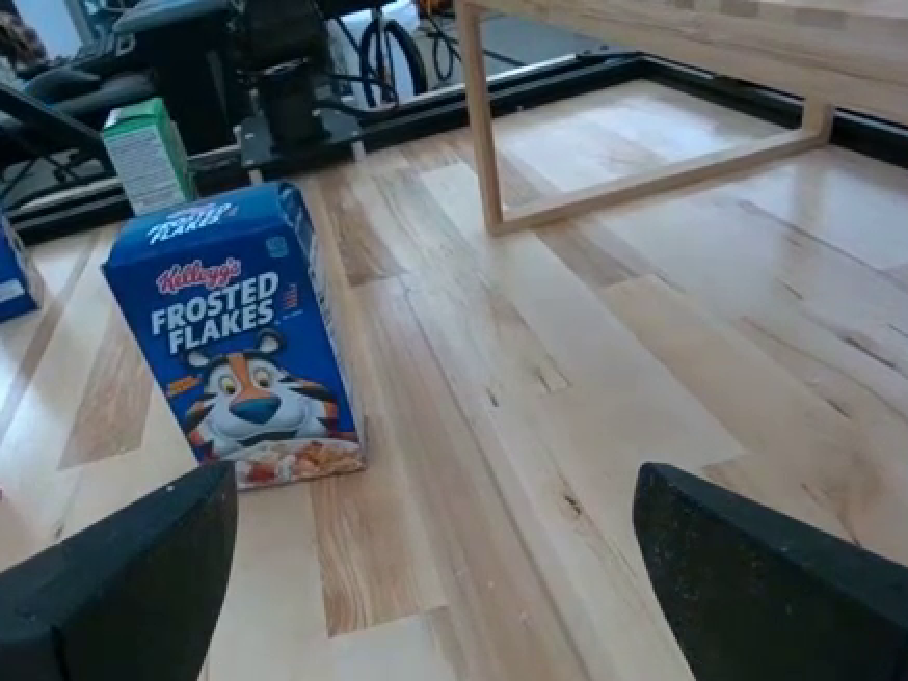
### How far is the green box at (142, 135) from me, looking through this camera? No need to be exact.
Somewhere near 48 centimeters.

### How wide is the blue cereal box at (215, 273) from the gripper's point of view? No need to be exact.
About 7 centimeters, judging by the image.

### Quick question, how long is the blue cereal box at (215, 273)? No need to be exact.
I make the blue cereal box at (215, 273) about 13 centimeters.

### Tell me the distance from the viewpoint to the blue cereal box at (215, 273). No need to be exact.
25 centimeters from the camera.

